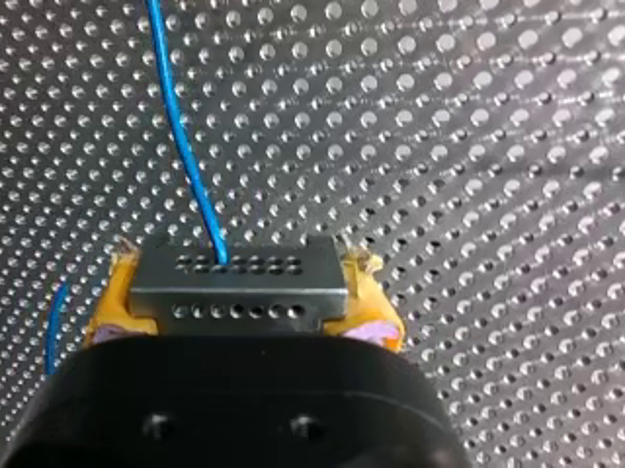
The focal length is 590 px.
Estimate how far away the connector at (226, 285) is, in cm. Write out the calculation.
Real size: about 4.2 cm
Edge pixels: (129, 287), (344, 284)
Size in the image = sqrt((344 - 129)^2 + (287 - 284)^2) = 215 px
Depth = focal length * real size / size in the image = 590 * 4.2 / 215 = 11.5 cm
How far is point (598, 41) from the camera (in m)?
0.294
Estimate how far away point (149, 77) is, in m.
0.385
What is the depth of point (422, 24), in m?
0.319
